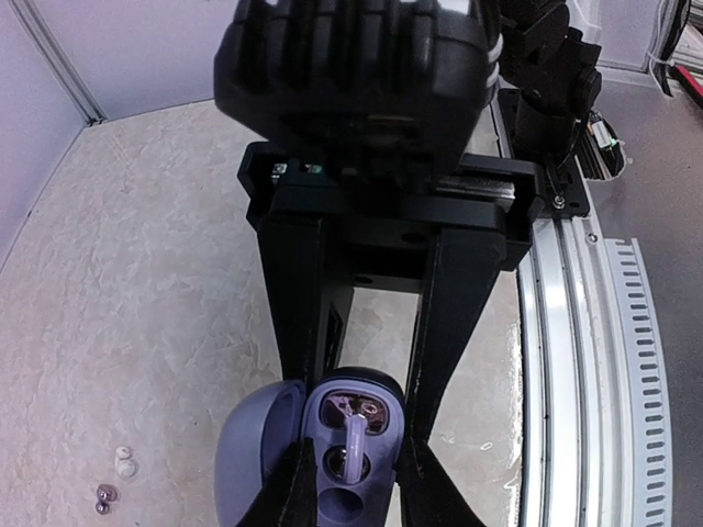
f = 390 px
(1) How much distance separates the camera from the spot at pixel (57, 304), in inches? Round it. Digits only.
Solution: 15
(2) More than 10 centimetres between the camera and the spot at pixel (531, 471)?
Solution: Yes
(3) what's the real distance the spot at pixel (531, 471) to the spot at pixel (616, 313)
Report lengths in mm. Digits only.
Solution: 149
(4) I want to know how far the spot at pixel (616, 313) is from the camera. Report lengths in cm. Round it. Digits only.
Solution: 27
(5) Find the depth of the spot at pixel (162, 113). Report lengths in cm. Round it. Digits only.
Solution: 54
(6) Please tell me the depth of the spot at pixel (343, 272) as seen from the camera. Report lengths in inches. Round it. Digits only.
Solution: 5
